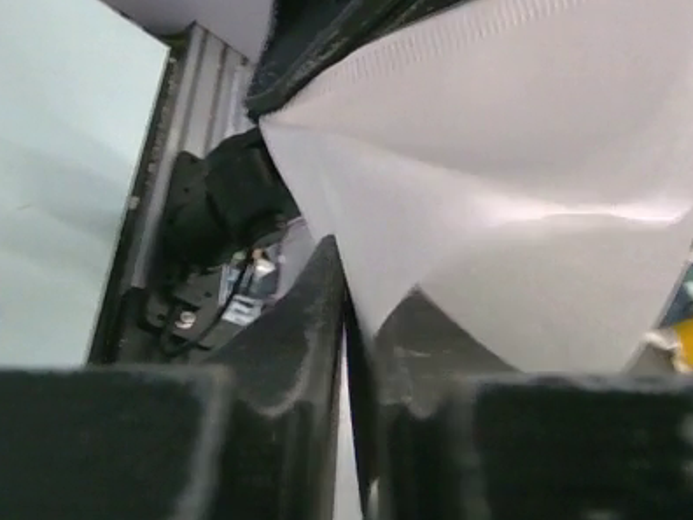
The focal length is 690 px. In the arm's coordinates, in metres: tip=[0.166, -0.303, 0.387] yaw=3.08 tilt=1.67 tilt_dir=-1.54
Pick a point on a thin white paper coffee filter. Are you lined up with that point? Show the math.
Thin white paper coffee filter: at (517, 156)
Going straight down, the gripper lands at: (356, 247)
Gap right in the image ~ 0.006 m
Gap up in the image ~ 0.001 m
Image right, in the arm's axes = (cos(yaw), sin(yaw)) = (cos(3.08), sin(3.08)) = (-0.998, 0.062)
Image up, in the arm's axes = (-sin(yaw), cos(yaw)) = (-0.062, -0.998)
Move = gap right * image right + gap up * image up = 0.006 * (-0.998, 0.062) + 0.001 * (-0.062, -0.998) = (-0.006, -0.001) m
Target = tip + move = (0.166, -0.303) + (-0.006, -0.001) = (0.160, -0.304) m
Length of the move = sqrt((-0.006)**2 + (-0.001)**2) = 0.006 m
Lined up (within 0.02 m)? 0.006 < 0.02, so yes
